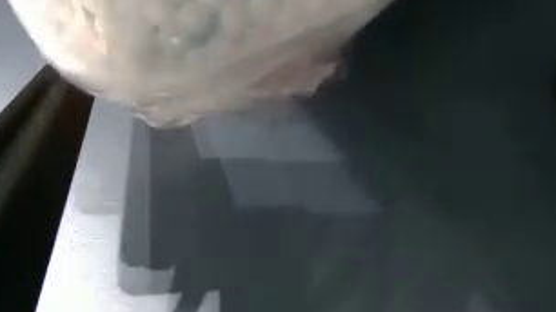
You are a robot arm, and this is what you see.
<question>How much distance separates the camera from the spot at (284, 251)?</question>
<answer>Roughly 16.8 centimeters.</answer>
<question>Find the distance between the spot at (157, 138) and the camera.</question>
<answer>Roughly 16.4 centimeters.</answer>
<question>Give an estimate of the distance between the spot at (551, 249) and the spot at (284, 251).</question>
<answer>Roughly 8.0 centimeters.</answer>
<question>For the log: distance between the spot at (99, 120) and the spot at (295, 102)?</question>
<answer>Roughly 5.5 centimeters.</answer>
